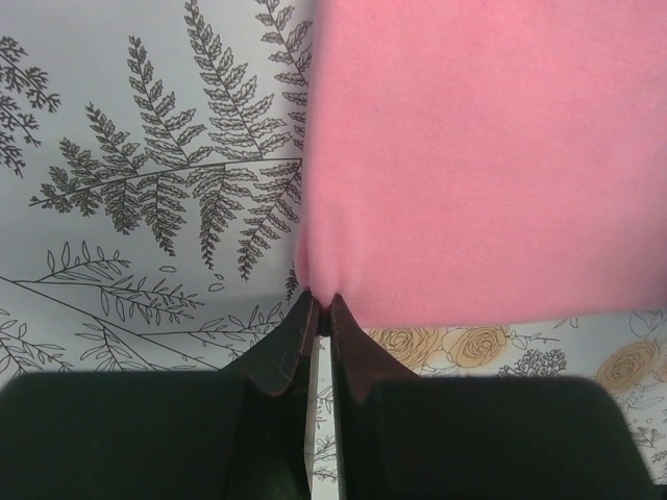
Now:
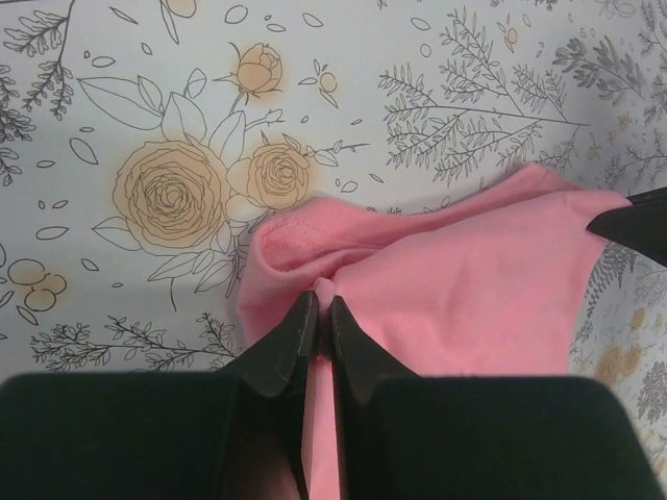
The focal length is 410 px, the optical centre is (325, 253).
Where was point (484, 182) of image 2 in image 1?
out of view
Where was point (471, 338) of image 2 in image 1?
out of view
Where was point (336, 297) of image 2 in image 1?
moved
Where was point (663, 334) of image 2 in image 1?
out of view
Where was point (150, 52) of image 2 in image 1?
out of view
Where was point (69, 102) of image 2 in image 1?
out of view
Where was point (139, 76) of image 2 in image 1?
out of view
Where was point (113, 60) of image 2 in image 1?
out of view
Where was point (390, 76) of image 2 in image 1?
out of view
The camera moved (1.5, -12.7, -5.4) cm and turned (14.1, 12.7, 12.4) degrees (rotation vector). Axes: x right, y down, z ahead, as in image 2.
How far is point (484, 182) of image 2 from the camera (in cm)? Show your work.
Same point in image 1: out of view, so can't triangulate
Depth by eye: about 22.2 cm
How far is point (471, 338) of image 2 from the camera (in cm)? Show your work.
Same point in image 1: out of view, so can't triangulate
Depth by eye: about 20.5 cm
